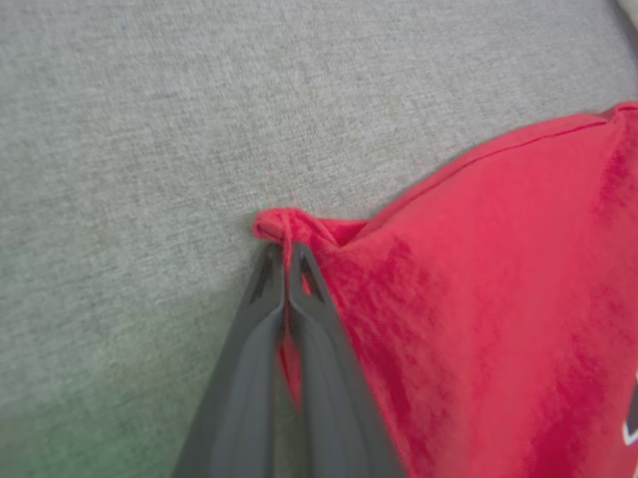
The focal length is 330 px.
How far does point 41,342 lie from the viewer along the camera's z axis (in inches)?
2.93

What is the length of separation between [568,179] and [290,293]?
0.434 feet

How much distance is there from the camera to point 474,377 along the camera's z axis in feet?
0.353

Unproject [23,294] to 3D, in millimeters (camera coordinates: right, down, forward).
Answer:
(-72, 14, 75)

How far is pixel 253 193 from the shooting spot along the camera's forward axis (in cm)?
9.8

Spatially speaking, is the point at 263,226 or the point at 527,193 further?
the point at 527,193

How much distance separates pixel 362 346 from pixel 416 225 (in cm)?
4.1

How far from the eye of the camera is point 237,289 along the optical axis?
0.092m

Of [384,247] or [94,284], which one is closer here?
[94,284]

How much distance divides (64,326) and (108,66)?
0.073 m

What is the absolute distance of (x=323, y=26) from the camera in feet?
0.385

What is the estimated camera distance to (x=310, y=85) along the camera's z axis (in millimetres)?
111

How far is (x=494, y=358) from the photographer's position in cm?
11.3

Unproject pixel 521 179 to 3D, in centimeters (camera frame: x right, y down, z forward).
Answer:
(7.9, -2.3, 13.4)

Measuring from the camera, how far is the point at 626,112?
16.7 centimetres

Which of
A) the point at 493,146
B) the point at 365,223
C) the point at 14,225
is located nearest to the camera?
the point at 14,225

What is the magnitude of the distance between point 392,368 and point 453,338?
0.070 feet

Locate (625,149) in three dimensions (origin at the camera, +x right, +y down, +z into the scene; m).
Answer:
(0.142, -0.041, 0.158)

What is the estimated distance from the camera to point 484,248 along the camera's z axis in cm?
12.0

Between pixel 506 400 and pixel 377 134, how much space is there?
9.8cm

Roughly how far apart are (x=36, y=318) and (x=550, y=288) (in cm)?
16.4

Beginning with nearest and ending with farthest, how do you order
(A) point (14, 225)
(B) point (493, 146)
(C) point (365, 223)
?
(A) point (14, 225), (C) point (365, 223), (B) point (493, 146)

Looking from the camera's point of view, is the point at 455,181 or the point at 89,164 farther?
the point at 455,181
